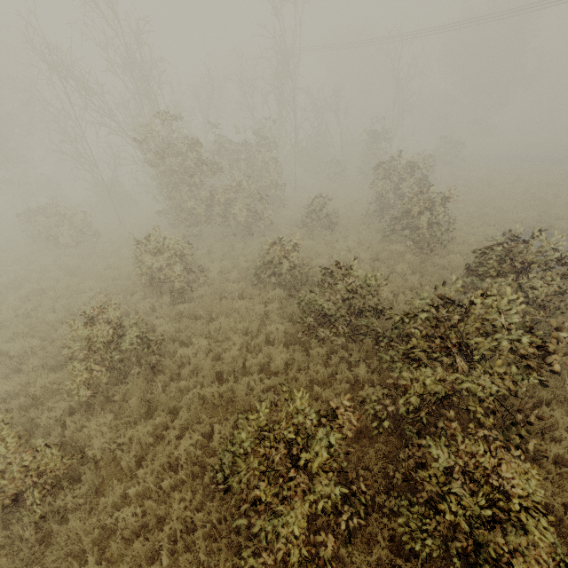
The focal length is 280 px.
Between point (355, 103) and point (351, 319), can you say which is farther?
point (355, 103)

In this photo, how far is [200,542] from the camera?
433 cm

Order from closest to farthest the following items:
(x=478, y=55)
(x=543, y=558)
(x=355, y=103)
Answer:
(x=543, y=558)
(x=478, y=55)
(x=355, y=103)

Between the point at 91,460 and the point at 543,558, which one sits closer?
the point at 543,558

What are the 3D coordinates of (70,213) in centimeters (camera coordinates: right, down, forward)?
(-1212, -401, 1612)

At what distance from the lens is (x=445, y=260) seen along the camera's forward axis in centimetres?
1144

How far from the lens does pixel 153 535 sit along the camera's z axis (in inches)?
174

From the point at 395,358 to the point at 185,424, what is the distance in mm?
4604

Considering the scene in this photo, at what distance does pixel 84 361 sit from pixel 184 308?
419 cm

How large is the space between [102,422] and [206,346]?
9.00ft

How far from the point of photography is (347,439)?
5.81 meters

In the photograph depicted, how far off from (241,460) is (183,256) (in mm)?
8362

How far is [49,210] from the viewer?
15.7 metres

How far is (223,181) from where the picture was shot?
20750 mm

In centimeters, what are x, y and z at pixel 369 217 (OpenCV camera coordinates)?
(488, -377, 1619)

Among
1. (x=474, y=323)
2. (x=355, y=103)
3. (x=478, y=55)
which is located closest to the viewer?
(x=474, y=323)

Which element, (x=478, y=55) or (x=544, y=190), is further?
(x=478, y=55)

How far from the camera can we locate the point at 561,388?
6355 mm

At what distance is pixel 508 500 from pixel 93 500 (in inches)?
253
